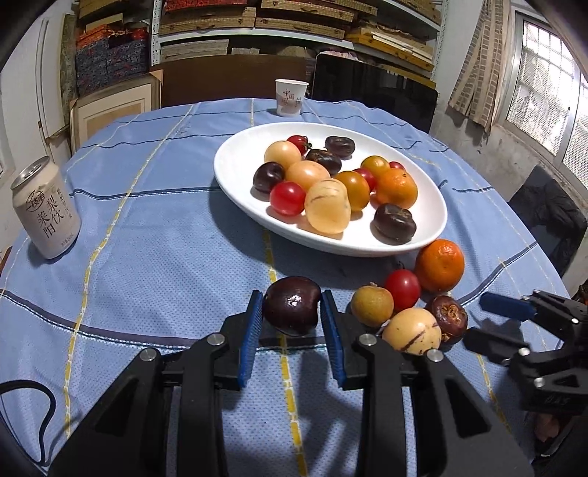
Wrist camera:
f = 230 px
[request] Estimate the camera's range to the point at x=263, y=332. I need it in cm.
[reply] 13cm
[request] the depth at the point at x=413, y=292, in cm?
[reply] 14cm
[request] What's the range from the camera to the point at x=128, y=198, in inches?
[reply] 8in
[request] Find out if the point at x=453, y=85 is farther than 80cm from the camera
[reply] yes
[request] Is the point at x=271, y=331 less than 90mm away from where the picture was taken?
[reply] no
